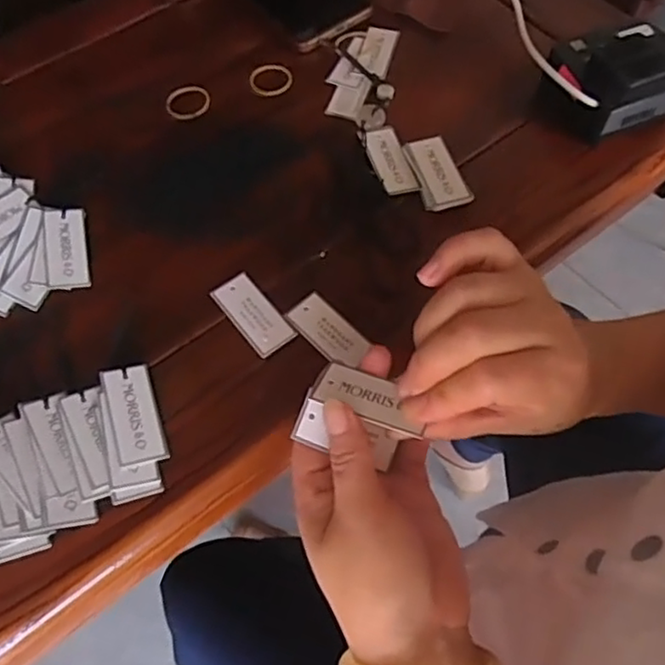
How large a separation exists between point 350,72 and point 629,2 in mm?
814

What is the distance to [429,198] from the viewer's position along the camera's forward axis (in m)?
0.43

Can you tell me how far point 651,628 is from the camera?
22.0 centimetres

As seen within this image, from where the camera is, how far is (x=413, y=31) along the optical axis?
1.699 feet

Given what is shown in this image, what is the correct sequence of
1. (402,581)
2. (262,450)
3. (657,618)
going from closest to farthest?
(657,618), (402,581), (262,450)

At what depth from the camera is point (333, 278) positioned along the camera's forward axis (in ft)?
1.36

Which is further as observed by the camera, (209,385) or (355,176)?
(355,176)

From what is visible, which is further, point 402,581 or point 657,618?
point 402,581

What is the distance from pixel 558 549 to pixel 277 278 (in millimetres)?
231

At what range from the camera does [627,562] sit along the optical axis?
0.808 ft

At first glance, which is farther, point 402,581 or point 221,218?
point 221,218

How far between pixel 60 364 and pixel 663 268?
4.021 feet

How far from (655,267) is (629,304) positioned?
0.292 ft

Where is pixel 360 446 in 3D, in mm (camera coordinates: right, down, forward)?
(12, 51, 291)

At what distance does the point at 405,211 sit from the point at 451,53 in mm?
159

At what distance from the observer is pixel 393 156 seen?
17.75 inches

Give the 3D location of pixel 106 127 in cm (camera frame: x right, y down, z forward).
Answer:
(-16.8, -15.3, 48.2)

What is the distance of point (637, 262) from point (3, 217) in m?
1.19

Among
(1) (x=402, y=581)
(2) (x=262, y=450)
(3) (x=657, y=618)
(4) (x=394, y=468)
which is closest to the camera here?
(3) (x=657, y=618)

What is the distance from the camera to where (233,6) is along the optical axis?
54.0 cm

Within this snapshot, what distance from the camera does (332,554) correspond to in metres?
0.28

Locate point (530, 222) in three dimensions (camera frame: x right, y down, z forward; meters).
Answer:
(0.132, -0.074, 0.432)

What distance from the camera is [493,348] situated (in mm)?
271
